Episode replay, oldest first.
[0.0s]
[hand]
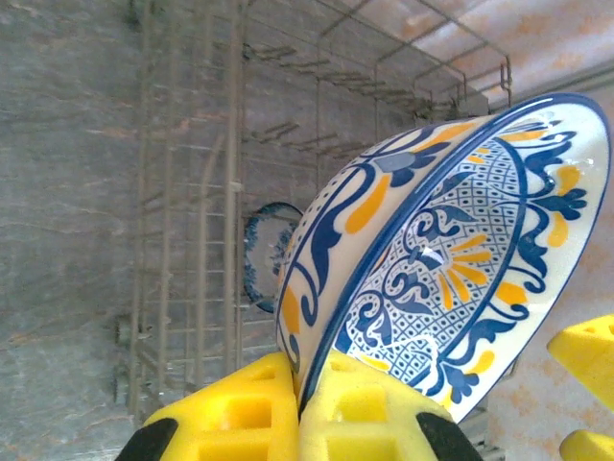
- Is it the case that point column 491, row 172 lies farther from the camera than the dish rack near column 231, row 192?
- No.
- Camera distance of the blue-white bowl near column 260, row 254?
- 44.3 centimetres.
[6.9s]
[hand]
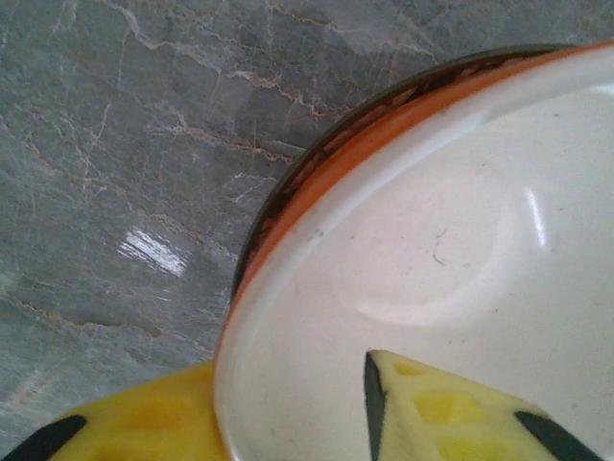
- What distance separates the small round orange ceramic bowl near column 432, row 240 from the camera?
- 12.2 centimetres.
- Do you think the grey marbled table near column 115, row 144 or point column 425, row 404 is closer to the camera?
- Point column 425, row 404.
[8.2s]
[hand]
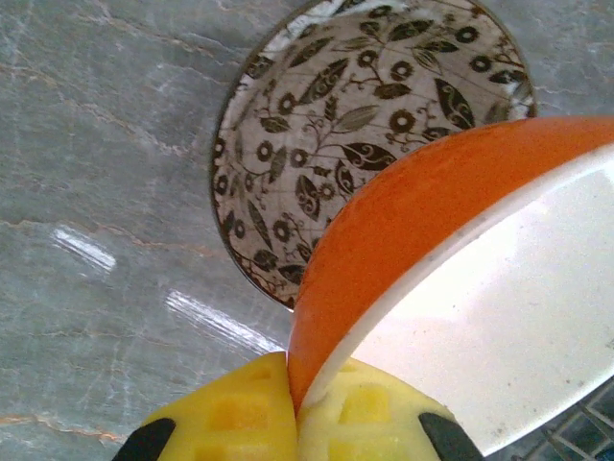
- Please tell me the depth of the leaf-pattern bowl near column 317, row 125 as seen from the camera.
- 16.1 centimetres.
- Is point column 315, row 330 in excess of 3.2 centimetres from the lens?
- Yes.
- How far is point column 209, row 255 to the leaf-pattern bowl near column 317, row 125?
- 8.2 centimetres.
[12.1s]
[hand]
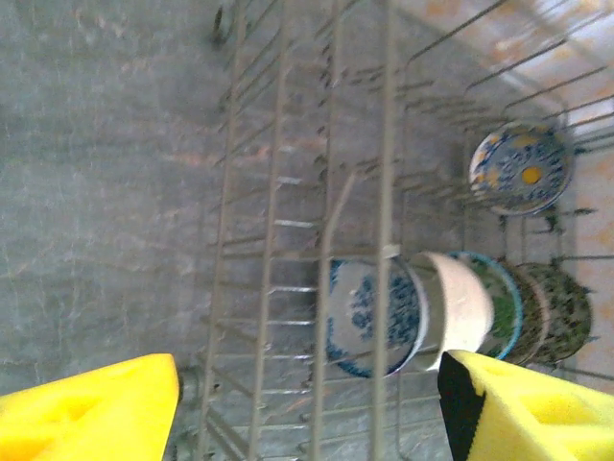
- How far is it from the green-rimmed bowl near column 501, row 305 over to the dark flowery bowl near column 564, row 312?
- 10.8 centimetres.
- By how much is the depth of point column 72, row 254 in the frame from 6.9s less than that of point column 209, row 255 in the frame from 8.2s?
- 4.7 centimetres.
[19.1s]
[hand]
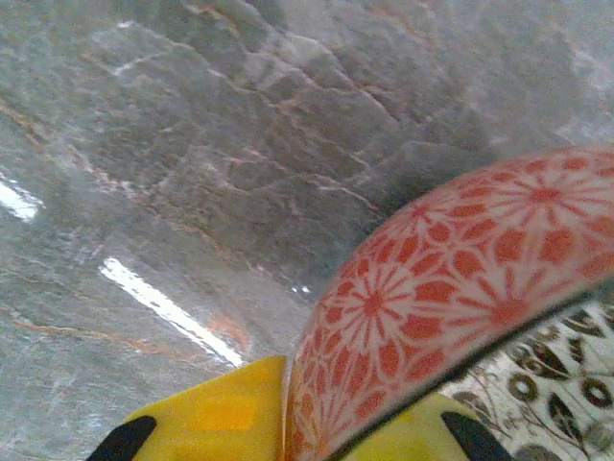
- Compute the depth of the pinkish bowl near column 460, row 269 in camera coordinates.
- 5.3 centimetres.
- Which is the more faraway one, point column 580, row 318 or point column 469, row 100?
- Point column 580, row 318.
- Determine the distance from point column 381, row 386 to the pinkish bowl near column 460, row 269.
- 2.0 centimetres.
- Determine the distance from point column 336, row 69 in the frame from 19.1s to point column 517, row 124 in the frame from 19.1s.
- 5.5 centimetres.
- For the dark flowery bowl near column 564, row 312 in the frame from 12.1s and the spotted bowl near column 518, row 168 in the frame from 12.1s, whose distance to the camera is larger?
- The spotted bowl.
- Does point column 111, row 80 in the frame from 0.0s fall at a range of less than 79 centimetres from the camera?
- Yes.
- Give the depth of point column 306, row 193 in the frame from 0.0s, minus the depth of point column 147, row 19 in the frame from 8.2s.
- 37.8 centimetres.
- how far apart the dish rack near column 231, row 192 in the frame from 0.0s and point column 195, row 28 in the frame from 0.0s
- 34.5 centimetres.
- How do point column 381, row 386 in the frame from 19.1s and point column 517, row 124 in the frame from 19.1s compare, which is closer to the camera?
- Point column 381, row 386 in the frame from 19.1s.
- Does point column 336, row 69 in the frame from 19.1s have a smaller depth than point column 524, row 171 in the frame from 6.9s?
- Yes.
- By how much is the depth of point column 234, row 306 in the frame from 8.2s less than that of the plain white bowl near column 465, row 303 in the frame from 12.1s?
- 12.7 centimetres.
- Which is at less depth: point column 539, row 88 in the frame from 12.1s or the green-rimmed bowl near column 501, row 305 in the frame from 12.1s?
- The green-rimmed bowl near column 501, row 305 in the frame from 12.1s.
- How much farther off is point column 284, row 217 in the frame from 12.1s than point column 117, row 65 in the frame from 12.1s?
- 7.0 centimetres.
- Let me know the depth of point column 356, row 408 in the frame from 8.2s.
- 6.7 centimetres.
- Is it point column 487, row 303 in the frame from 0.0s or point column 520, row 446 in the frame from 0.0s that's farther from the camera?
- Point column 520, row 446 in the frame from 0.0s.
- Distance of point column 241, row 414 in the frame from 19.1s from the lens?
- 7.0 centimetres.
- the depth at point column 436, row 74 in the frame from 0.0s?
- 72.7 centimetres.
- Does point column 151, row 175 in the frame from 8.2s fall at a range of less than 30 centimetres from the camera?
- Yes.
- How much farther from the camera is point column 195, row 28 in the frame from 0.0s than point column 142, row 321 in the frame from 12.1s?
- 13.0 centimetres.
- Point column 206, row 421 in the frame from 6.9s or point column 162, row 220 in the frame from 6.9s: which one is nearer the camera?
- Point column 206, row 421 in the frame from 6.9s.
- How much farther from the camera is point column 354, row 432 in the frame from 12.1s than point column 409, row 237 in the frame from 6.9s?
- 28.8 centimetres.
